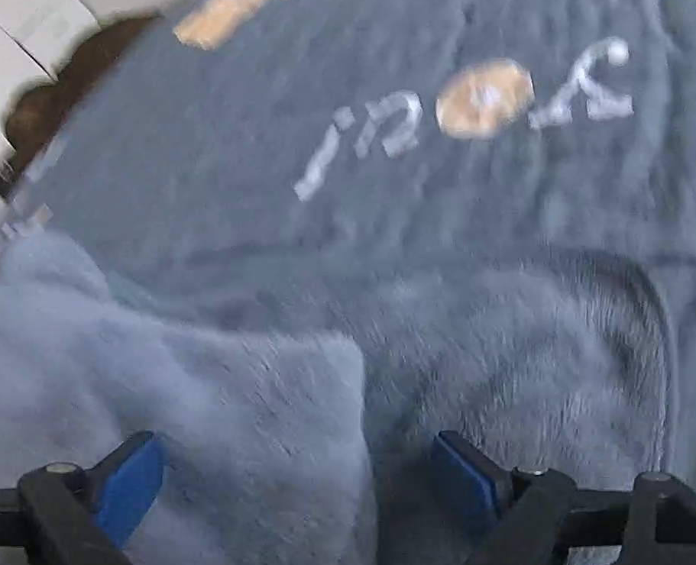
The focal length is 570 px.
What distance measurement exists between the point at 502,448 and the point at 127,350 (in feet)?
0.376

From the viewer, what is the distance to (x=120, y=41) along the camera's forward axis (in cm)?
113.6

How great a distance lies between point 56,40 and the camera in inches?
78.92

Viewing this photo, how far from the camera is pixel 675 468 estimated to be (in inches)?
5.62

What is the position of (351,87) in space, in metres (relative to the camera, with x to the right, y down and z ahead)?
(0.004, -0.139, 0.389)

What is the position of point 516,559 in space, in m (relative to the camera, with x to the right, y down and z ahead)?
(0.024, 0.037, 0.069)

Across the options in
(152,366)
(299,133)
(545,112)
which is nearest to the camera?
(152,366)

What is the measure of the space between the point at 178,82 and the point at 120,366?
556 mm

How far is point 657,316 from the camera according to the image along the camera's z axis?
0.160 meters

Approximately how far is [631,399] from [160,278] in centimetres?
30.6

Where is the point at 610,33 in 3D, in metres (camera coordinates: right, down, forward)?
(0.151, -0.142, 0.277)

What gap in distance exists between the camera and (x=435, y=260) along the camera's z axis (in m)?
0.245

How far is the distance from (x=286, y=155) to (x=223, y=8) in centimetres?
51.8

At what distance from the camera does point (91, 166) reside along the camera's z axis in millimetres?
627

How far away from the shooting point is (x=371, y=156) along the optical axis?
0.321m

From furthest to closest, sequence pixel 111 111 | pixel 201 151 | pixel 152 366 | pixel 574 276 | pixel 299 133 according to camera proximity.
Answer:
pixel 111 111 → pixel 201 151 → pixel 299 133 → pixel 574 276 → pixel 152 366

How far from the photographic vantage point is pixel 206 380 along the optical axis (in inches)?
6.02

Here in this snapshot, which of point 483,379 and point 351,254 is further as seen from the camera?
point 351,254

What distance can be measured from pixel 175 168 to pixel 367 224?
0.254 m

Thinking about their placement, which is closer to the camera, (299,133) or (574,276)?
(574,276)

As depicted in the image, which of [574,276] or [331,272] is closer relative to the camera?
[574,276]

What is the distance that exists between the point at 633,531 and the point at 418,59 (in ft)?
1.147

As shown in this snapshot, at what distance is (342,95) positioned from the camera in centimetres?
38.8
